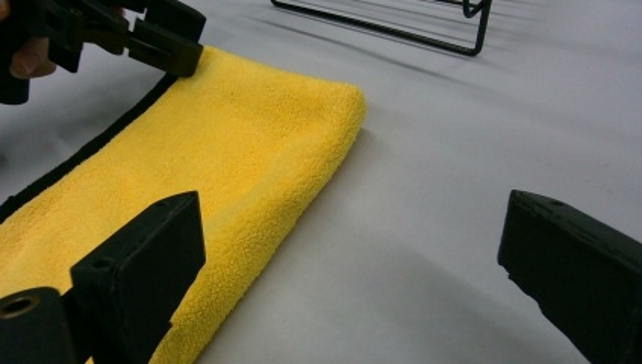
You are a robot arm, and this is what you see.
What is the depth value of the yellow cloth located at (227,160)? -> Approx. 18 cm
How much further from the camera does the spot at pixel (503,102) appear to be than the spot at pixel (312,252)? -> Approx. 3 cm
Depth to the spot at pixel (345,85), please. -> Approx. 17 cm
